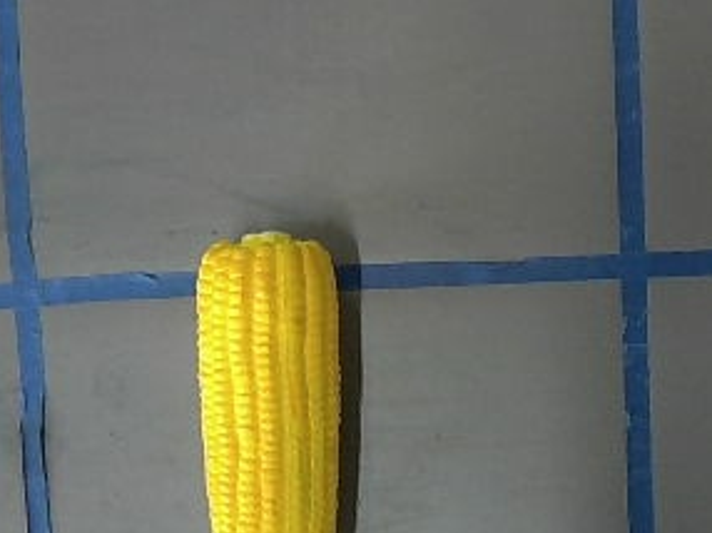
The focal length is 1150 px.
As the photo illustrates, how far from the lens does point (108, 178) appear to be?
467mm

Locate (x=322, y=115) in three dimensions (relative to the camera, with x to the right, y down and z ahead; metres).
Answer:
(-0.013, -0.059, 0.452)

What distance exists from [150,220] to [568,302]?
16.8cm

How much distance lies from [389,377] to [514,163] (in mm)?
97

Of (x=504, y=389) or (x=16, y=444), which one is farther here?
(x=16, y=444)

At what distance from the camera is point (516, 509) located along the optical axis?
1.473 ft

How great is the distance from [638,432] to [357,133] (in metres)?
0.16

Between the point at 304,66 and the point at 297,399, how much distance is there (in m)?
0.13

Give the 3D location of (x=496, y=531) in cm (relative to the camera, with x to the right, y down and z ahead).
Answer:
(5.5, 10.5, 45.1)

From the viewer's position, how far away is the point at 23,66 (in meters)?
0.47

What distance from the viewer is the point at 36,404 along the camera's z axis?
1.566 ft

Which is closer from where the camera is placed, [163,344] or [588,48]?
[588,48]

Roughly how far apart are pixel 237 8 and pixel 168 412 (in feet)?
0.53

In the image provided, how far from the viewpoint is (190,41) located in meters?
0.46

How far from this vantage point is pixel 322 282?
43.4 cm

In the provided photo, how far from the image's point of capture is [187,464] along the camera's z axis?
1.544 feet

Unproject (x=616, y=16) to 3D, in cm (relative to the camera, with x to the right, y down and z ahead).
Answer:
(9.9, -9.5, 43.2)

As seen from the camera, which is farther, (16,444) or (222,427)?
(16,444)

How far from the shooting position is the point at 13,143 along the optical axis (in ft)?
1.55

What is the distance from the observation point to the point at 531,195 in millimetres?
441

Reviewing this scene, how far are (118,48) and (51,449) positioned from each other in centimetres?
16.2
